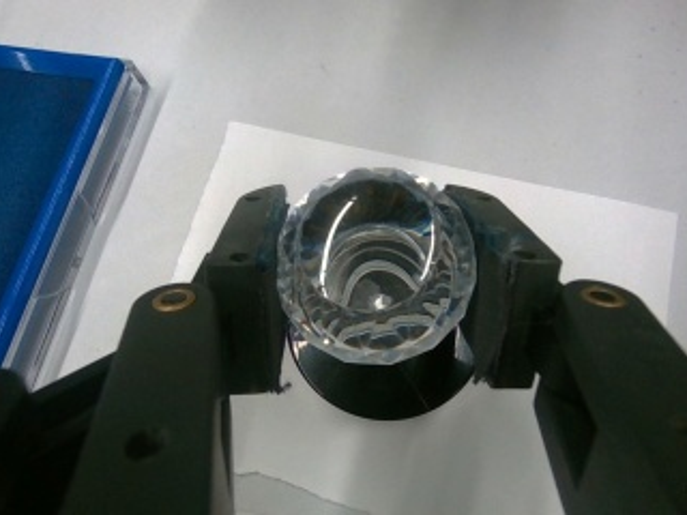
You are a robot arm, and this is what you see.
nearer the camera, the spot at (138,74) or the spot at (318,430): The spot at (318,430)
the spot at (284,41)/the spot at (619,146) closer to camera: The spot at (619,146)
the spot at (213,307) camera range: 7.5 centimetres
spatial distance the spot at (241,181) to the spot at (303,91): 3.9 centimetres
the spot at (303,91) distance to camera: 16.4 centimetres
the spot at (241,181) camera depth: 15.6 centimetres
